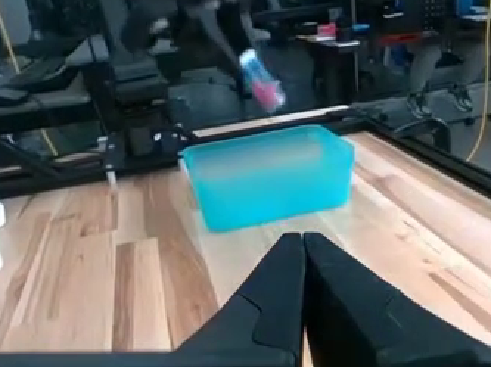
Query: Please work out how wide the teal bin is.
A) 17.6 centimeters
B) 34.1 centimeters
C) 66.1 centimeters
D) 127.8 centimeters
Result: A
